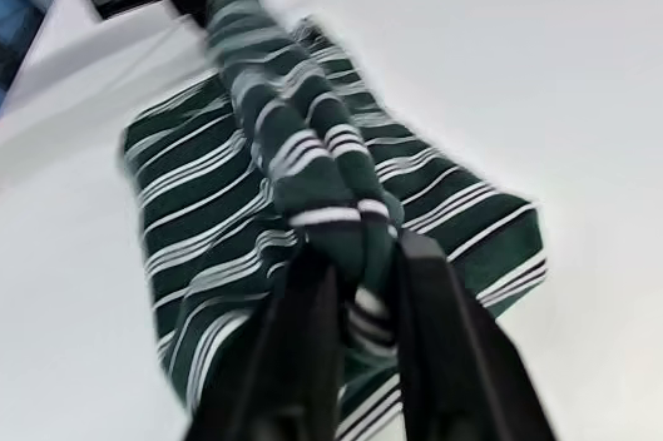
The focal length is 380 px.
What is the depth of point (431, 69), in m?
0.215
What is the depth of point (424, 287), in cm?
6.8
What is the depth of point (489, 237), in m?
0.135
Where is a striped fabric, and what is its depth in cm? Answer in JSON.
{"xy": [275, 154], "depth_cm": 9.9}
